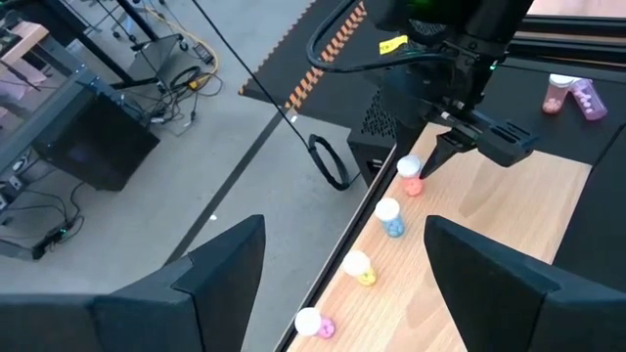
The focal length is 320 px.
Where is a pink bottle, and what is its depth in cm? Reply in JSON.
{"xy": [594, 110], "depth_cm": 42.2}
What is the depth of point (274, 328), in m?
1.31
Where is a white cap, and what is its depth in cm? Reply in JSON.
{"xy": [387, 206], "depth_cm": 35.3}
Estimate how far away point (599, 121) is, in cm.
42.4
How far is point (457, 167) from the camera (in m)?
0.41
